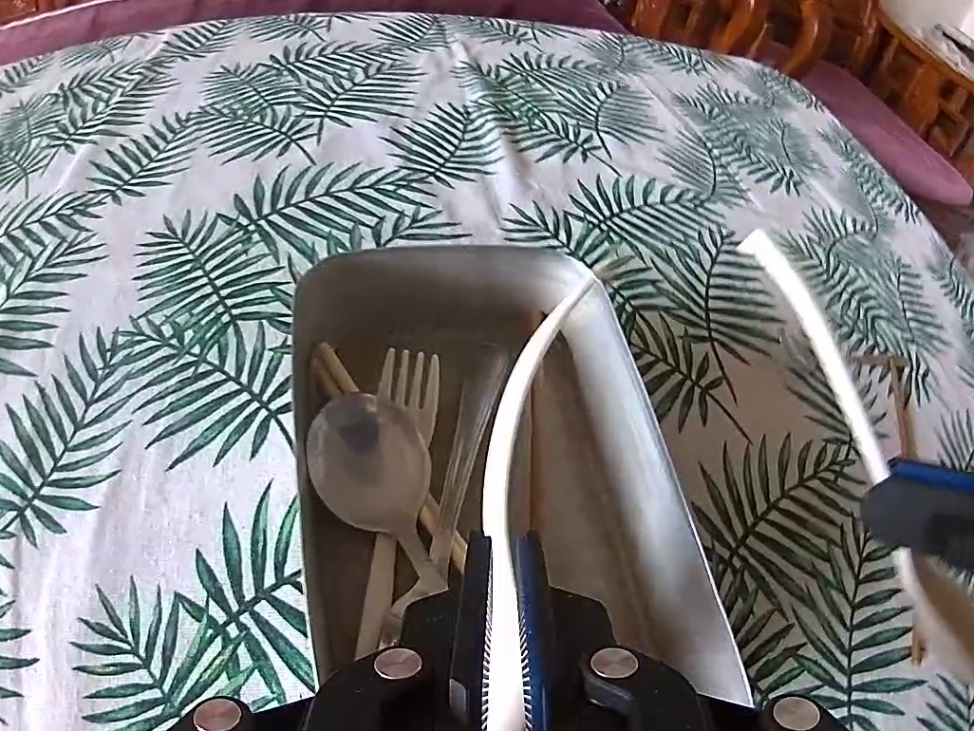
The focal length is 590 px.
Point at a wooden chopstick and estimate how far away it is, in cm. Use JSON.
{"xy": [328, 368], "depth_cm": 22.9}
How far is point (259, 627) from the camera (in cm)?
18.4
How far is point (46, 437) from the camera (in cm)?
19.9
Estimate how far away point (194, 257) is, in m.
0.267
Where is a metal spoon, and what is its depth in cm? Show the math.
Location: (365, 454)
Edge pixels: (324, 501), (429, 488)
Size in the image = √((429 - 324)² + (501 - 488)²) = 106 px
Physical size ≈ 3.8 cm
Distance = focal length · physical size / size in the image = 590 · 3.8 / 106 = 21.2 cm
